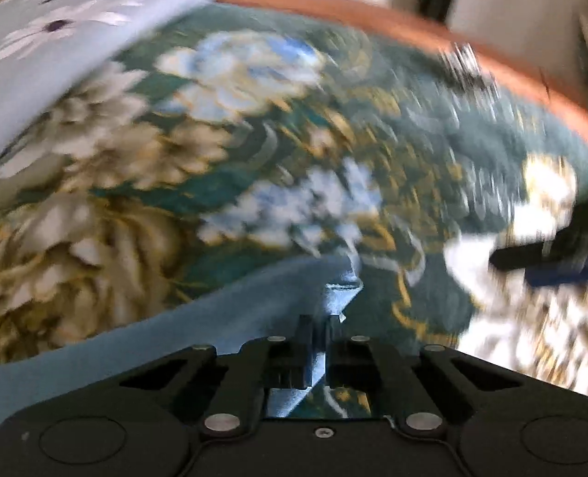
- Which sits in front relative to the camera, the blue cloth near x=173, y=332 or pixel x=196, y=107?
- Of the blue cloth near x=173, y=332 and pixel x=196, y=107, the lower depth value goes to the blue cloth near x=173, y=332.
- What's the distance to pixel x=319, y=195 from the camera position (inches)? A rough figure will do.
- Pixel x=319, y=195 sits 10 in from the camera.
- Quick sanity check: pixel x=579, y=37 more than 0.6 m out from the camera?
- yes
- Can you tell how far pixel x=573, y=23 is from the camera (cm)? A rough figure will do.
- Relative to the camera, pixel x=573, y=23 sits at a depth of 87 cm.
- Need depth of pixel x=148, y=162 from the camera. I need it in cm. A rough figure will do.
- The camera is separated from pixel x=148, y=162 by 26 cm.
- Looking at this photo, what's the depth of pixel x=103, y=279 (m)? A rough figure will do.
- Looking through the camera, pixel x=103, y=279 is about 0.20 m away.
